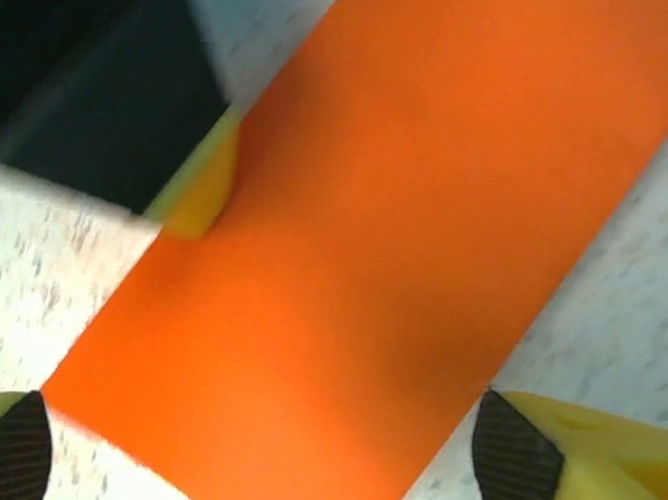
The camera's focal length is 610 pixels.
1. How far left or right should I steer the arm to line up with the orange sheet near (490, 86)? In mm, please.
right: 69 mm
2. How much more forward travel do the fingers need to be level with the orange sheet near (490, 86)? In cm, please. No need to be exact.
about 11 cm
